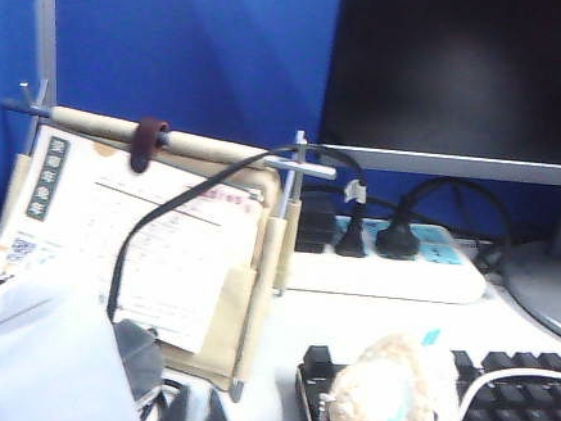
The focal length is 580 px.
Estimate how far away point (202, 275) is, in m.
0.39
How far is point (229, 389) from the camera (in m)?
0.39
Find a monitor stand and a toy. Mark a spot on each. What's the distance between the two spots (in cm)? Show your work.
Monitor stand: at (559, 277), depth ≈ 55.2 cm
Toy: at (390, 404), depth ≈ 27.0 cm
Gap across the image ≈ 22.4 cm
Depth gap = 55.2 - 27.0 = 28.2 cm
Straight-line distance = sqrt(gap across the image^2 + depth gap^2) = sqrt(22.4^2 + 28.2^2) = 36.0 cm
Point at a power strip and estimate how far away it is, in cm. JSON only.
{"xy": [442, 276], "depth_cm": 50.7}
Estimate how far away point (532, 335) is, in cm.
48.6
